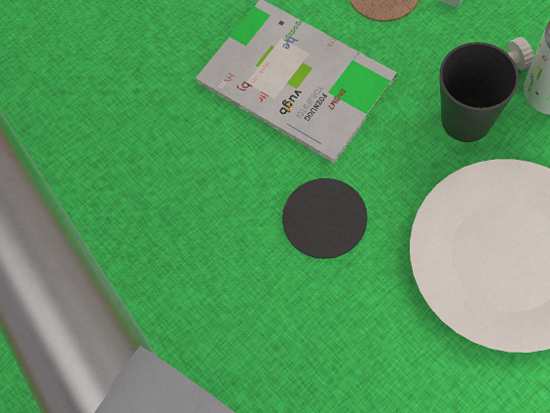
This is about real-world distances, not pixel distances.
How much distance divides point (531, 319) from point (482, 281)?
6.5cm

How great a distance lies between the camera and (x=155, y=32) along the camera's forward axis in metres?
1.018

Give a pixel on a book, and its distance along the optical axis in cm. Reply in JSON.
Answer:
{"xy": [297, 79], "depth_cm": 96.3}

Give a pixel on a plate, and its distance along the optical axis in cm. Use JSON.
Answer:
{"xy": [512, 255], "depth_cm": 86.6}

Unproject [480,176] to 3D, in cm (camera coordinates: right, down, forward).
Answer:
(23.1, -3.3, 89.2)

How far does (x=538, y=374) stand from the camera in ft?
2.692

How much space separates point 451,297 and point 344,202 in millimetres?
161

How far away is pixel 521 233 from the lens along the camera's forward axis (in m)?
0.874

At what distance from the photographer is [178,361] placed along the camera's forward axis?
85.9 cm

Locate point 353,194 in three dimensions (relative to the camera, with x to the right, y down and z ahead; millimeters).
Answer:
(90, -14, 909)

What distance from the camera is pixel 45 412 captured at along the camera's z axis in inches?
17.26

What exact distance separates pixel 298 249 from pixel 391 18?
32.3cm

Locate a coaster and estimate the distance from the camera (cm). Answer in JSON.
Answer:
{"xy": [324, 218], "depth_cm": 90.1}

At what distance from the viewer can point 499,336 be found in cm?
82.3

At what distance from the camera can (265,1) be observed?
1009 millimetres

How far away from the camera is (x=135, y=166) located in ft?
3.117
